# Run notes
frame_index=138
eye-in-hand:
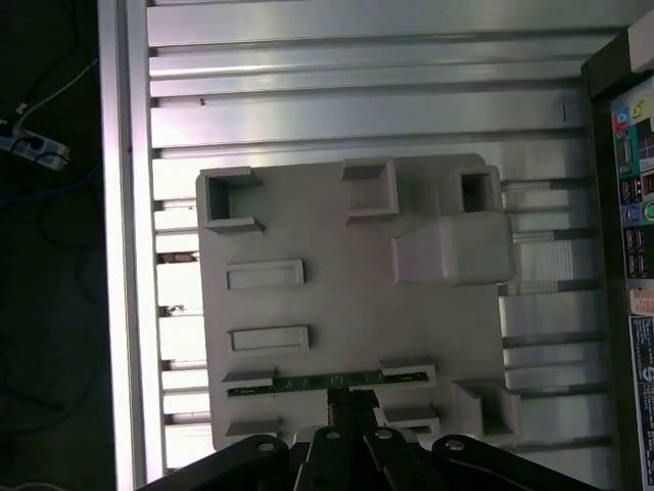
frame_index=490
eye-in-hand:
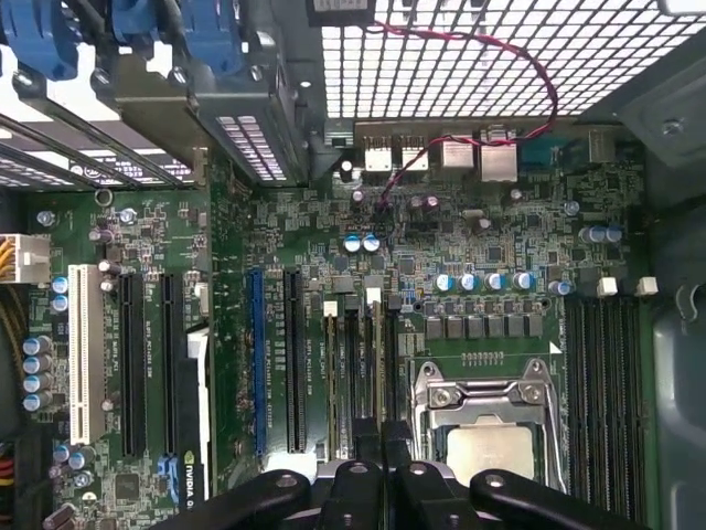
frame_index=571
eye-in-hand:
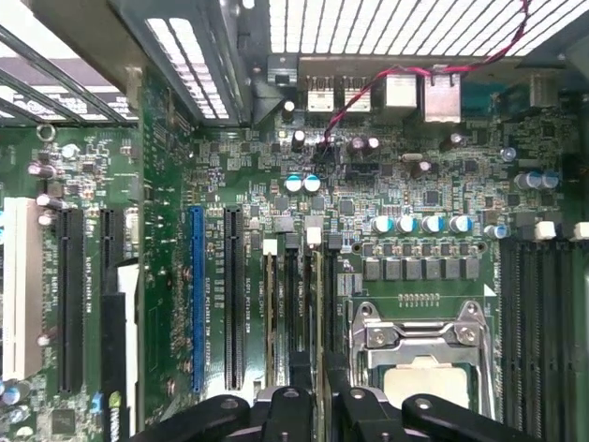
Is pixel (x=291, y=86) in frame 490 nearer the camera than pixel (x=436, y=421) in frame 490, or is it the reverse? Pixel (x=291, y=86) in frame 490.
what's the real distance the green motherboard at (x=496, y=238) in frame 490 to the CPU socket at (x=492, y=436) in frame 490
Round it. 4in.
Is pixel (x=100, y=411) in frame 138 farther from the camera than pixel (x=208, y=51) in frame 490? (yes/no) Yes.
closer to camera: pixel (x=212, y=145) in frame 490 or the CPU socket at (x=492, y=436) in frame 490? Pixel (x=212, y=145) in frame 490.
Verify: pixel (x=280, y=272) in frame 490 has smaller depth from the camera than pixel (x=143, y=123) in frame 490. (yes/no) No.
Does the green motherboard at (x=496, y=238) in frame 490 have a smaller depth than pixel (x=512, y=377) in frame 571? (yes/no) No.
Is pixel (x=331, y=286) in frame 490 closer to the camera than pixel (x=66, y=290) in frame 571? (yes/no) No.
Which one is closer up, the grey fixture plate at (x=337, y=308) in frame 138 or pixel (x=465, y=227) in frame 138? Pixel (x=465, y=227) in frame 138.
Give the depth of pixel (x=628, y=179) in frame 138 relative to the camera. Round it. 11in.
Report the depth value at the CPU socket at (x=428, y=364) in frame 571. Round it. 7in.
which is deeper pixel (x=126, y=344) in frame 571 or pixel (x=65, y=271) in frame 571 Pixel (x=65, y=271) in frame 571.
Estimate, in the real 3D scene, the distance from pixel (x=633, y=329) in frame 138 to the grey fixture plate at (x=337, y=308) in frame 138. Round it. 8in.
